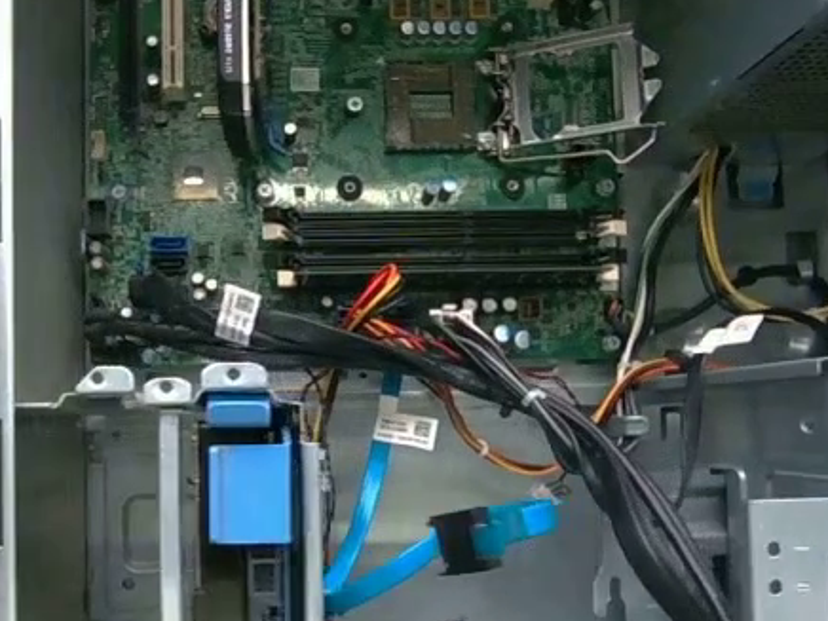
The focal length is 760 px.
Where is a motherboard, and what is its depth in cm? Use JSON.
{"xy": [327, 107], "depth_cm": 34.7}
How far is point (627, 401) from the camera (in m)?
0.323
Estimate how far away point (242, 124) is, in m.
0.284
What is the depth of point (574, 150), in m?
0.341
